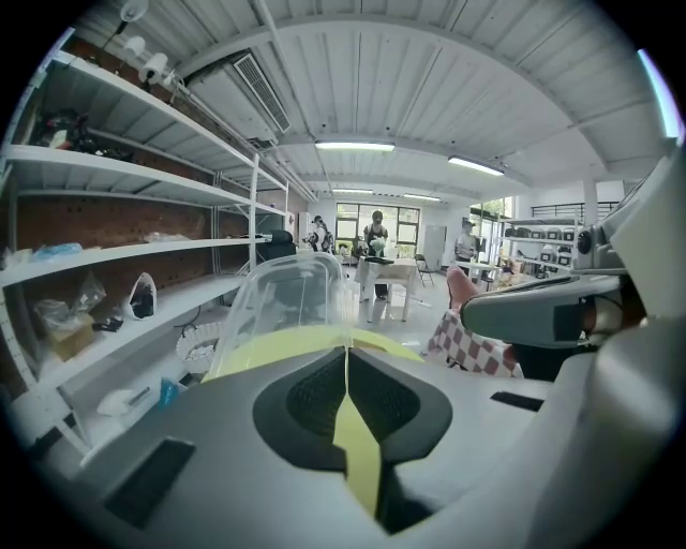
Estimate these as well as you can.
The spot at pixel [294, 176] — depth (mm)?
3505mm
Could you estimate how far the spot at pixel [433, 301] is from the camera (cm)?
304.8cm
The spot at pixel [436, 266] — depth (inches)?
225.2in
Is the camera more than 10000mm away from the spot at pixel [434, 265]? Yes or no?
no
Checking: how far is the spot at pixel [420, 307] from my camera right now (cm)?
278.3cm
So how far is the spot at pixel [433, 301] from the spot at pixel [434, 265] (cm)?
326.1cm
